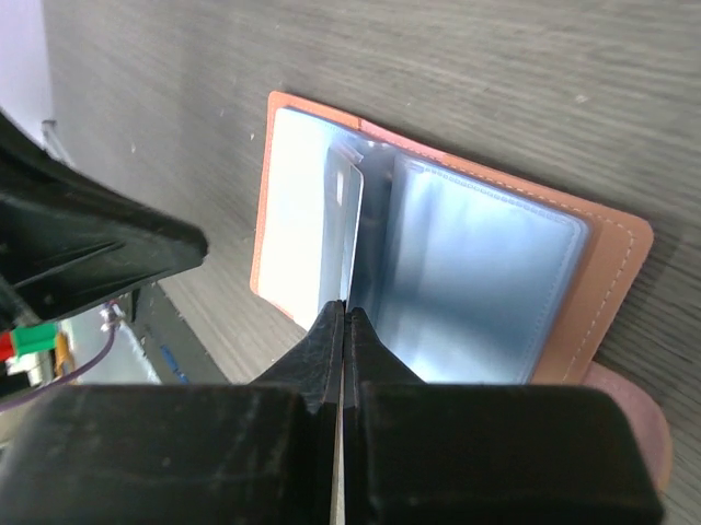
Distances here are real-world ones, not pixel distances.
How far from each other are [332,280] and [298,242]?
0.034 metres

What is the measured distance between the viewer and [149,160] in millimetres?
337

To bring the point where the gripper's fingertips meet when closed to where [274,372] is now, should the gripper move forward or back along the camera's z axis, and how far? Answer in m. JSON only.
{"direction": "back", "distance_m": 0.063}

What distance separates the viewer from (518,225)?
11.7cm

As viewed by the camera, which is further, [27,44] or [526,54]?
[27,44]

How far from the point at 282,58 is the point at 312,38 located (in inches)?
0.90

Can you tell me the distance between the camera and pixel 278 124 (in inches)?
7.48

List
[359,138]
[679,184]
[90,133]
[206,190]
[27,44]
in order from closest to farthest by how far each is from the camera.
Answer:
[679,184]
[359,138]
[206,190]
[90,133]
[27,44]

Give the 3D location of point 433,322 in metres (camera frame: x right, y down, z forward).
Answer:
(0.027, 0.020, 0.143)

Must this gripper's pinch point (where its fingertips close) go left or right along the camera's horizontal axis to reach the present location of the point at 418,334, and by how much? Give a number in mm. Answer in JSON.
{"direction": "right", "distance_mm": 26}

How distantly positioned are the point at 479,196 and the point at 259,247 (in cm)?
13.4

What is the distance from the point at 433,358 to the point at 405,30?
110 mm

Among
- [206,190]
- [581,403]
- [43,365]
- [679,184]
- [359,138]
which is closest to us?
[581,403]

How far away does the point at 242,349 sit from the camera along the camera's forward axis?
0.901ft

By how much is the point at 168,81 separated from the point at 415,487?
1.043 ft

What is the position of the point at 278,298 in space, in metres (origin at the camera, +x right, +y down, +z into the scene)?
(-0.037, 0.018, 0.218)

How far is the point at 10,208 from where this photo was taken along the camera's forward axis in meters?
0.178

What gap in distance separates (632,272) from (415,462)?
0.098 metres

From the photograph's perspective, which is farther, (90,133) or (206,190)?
(90,133)

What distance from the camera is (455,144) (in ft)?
0.443

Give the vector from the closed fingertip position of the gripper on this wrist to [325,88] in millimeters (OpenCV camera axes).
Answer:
(-8, -89, 24)

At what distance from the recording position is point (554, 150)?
113 mm

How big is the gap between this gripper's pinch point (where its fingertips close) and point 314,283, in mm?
47

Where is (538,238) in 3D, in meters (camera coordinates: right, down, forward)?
(0.049, -0.006, 0.113)

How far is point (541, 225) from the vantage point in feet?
0.369

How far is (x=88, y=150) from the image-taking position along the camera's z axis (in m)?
0.473

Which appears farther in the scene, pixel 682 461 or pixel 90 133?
pixel 90 133
